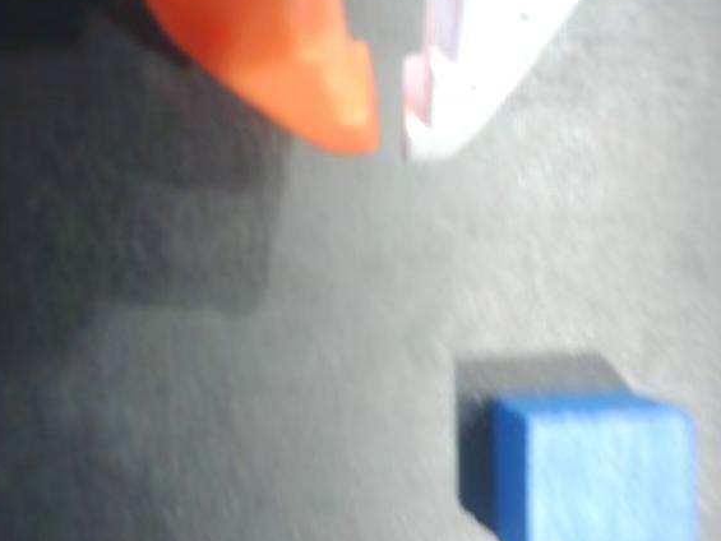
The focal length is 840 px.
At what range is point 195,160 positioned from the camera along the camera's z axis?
0.470ft

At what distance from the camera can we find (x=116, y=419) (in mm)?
141

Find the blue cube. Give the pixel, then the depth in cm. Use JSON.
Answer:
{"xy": [590, 479], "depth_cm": 12.7}

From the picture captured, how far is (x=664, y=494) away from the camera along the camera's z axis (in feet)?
0.421

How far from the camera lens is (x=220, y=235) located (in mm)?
144

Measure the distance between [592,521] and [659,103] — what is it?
0.076 m

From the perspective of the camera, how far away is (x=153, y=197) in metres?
0.143

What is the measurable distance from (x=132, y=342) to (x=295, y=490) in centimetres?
3.8

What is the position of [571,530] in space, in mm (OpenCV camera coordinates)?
(32, 40, 126)

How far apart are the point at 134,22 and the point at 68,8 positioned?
0.46 inches

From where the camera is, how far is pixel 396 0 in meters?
0.142

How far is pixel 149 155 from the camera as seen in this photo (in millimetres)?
142

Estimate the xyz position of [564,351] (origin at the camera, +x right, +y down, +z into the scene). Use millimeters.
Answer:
(37, 15, 151)

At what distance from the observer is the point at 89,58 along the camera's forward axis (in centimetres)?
14.2
